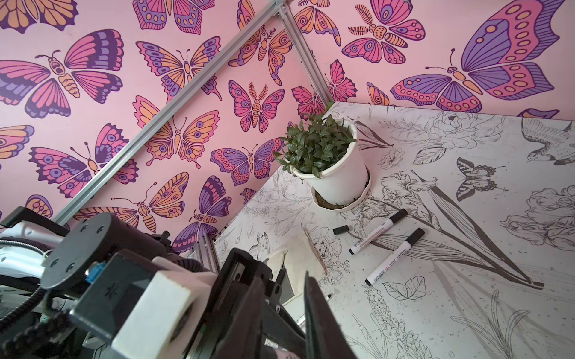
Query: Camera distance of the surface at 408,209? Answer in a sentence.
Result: The z-distance from the camera to the surface at 408,209 is 0.416 meters.
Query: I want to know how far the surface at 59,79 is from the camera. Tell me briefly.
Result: The surface at 59,79 sits 0.505 meters from the camera.
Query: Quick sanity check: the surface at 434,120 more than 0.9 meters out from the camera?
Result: no
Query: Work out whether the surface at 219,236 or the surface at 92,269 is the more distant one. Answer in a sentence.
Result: Between the surface at 219,236 and the surface at 92,269, the one lying at greater depth is the surface at 219,236.
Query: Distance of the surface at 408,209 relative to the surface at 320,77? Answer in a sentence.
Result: The surface at 320,77 and the surface at 408,209 are 0.586 meters apart.
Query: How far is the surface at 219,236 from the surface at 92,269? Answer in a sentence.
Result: As the crow flies, the surface at 219,236 to the surface at 92,269 is 0.670 meters.
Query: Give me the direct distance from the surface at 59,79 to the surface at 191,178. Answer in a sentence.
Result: The direct distance between the surface at 59,79 and the surface at 191,178 works out to 0.396 meters.
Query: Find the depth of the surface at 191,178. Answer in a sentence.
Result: The surface at 191,178 appears at a camera distance of 0.720 meters.
